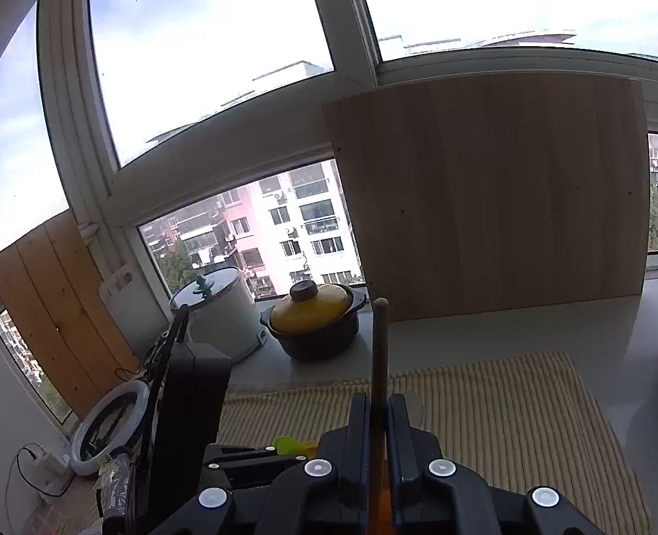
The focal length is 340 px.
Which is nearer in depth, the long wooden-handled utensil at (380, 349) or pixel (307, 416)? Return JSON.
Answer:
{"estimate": "long wooden-handled utensil at (380, 349)"}
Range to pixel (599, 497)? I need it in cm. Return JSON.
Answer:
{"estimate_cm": 20.0}
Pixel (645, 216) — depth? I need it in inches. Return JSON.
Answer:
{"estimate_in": 16.0}
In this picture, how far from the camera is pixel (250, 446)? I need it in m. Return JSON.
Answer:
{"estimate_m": 0.433}
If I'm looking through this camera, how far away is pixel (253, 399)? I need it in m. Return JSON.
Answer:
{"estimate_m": 0.523}
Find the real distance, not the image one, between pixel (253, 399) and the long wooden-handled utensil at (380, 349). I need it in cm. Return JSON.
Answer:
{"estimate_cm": 48.1}
